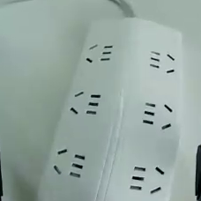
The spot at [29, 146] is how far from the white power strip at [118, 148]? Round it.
9cm.
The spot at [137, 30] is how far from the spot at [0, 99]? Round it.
16cm.
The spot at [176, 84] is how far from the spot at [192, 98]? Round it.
3cm.
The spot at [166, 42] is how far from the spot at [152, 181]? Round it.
11cm.
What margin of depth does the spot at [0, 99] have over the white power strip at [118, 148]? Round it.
6cm.
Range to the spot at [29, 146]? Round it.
16cm.
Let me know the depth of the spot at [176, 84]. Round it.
13cm.
